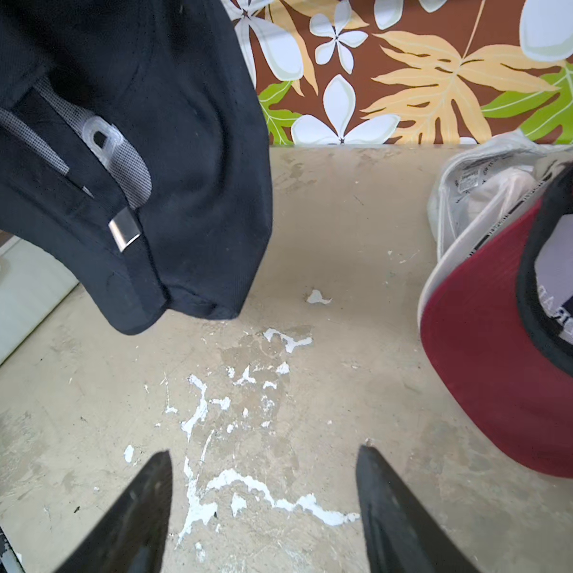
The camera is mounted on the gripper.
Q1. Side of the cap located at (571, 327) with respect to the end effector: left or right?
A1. right

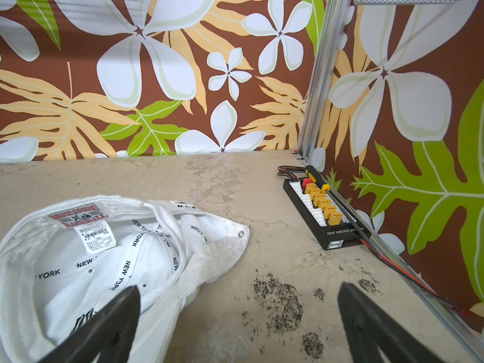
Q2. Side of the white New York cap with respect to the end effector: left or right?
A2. left

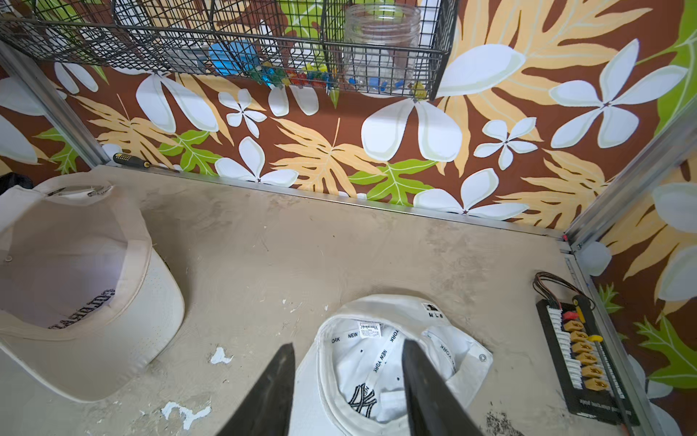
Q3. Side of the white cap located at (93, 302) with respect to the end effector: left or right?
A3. left

